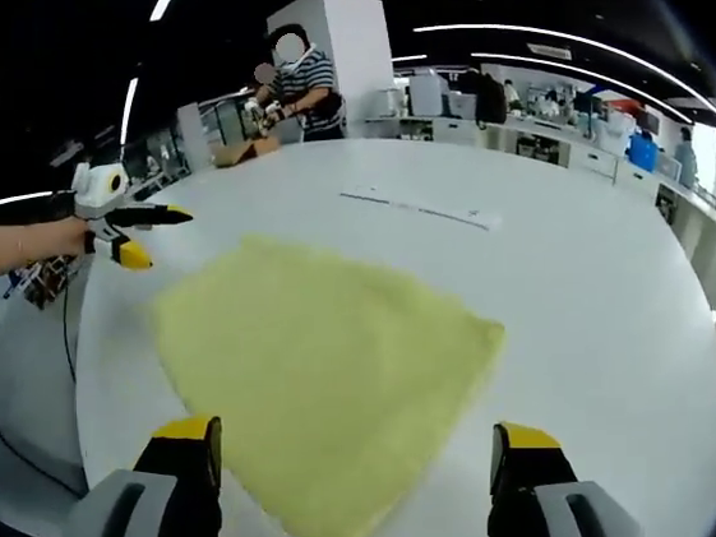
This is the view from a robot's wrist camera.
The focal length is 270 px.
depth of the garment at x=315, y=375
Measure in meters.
Roughly 0.195 meters.
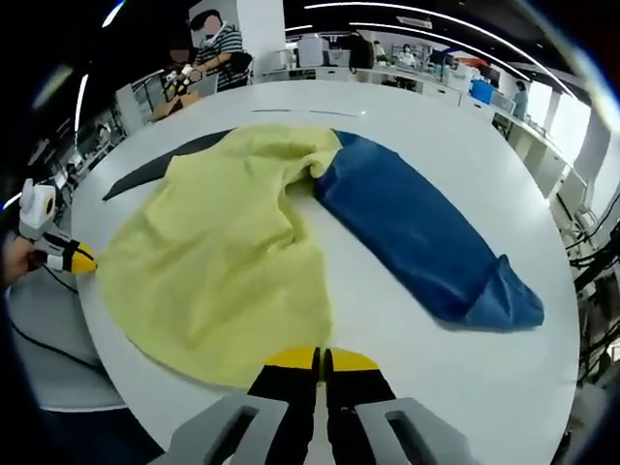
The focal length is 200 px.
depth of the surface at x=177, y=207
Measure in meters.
Roughly 0.199 meters.
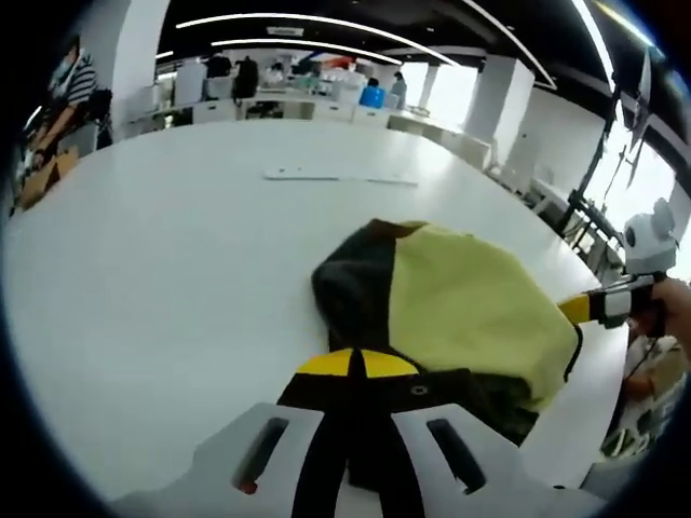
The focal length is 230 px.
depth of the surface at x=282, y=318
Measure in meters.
Roughly 0.167 meters.
